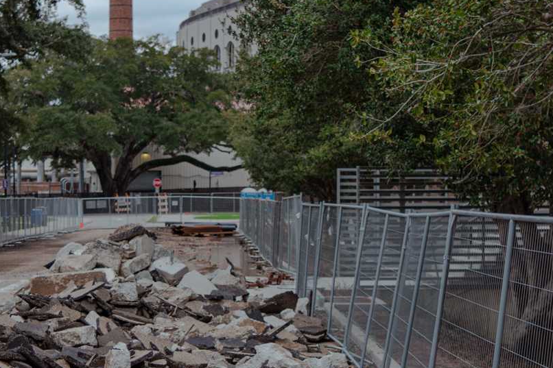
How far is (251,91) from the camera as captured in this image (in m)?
32.5

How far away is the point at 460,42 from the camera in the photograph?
14084mm

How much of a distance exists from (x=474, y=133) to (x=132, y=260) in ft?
32.0

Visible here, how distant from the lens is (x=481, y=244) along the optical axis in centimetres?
761

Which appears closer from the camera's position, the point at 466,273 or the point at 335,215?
the point at 466,273

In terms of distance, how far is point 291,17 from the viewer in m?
23.3

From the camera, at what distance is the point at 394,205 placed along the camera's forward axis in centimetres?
3009

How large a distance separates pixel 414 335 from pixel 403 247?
0.88 m

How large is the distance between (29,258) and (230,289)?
18220 mm

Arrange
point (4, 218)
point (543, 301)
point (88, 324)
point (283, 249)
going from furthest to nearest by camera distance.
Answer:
point (4, 218)
point (283, 249)
point (88, 324)
point (543, 301)

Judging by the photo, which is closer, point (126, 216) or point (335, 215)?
point (335, 215)

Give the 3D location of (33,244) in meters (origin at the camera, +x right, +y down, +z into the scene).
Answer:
(-10.36, 2.60, 46.39)

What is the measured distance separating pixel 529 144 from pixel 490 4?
535cm

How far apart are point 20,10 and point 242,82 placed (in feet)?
36.1

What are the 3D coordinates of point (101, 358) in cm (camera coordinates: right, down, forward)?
(-181, 181, 1121)

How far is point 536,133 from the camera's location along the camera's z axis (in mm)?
18013

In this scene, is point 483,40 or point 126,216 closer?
point 483,40

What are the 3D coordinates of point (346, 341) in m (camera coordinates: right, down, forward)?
(0.84, 1.93, 13.52)

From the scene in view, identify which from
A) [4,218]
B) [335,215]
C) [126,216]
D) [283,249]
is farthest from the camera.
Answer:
[126,216]

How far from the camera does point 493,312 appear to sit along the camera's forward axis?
7173 millimetres

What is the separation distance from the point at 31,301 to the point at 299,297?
15.5 feet

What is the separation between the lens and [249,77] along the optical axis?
33.9 metres

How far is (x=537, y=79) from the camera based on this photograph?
14.1 meters
